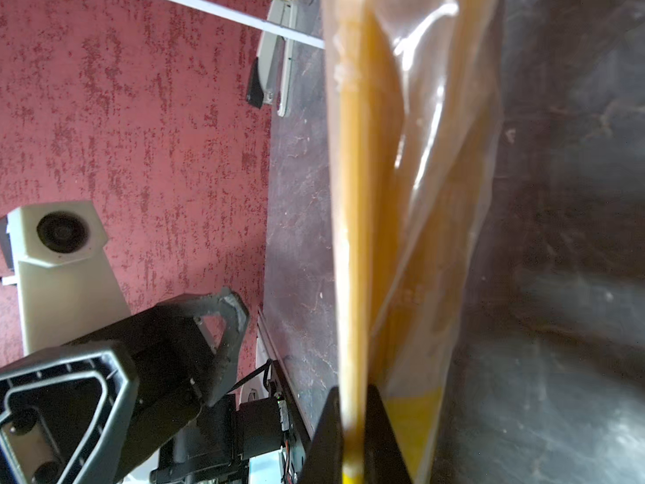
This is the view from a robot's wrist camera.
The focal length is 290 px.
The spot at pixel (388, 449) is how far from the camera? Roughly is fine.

around 69 mm

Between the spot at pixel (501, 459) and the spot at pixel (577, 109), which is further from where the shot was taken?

the spot at pixel (501, 459)

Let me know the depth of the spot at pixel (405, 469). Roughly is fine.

around 63 mm

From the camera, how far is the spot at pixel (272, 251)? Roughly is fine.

around 575 mm

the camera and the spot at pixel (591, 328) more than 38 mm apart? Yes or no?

yes

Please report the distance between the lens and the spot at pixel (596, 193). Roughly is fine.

around 88 mm

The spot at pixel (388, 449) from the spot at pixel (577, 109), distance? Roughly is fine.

around 116 mm

